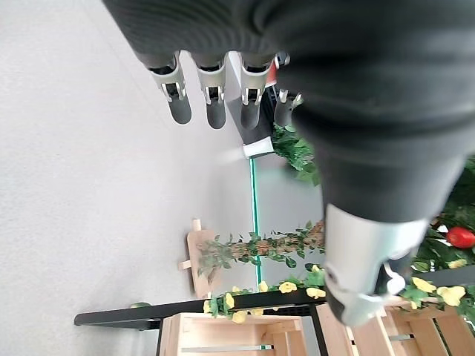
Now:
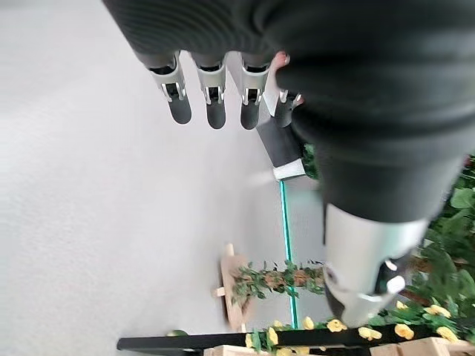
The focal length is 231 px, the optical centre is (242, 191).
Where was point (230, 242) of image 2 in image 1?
[197, 217]
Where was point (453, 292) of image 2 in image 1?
hidden
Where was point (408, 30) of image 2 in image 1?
on the gripper
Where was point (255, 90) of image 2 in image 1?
on the gripper
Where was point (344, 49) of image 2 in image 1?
on the gripper
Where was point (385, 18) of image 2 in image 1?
on the gripper
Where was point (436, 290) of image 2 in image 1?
hidden
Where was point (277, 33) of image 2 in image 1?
on the gripper
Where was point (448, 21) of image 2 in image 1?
on the gripper
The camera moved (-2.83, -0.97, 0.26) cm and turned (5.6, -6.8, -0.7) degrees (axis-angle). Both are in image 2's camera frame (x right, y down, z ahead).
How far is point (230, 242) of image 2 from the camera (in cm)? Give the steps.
Match in image 1: (197, 217)
Lens distortion: small
Without the rotation = (197, 217) rotated by (-5.6, 6.8, 0.7) degrees = (224, 239)
Shift in x = 224 − 230 = -6 px, too small to triangulate
Depth by eye ≈ 98.6 cm
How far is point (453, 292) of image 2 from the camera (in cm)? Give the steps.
Match in image 1: hidden, so can't triangulate
Depth by eye ≈ 57.1 cm
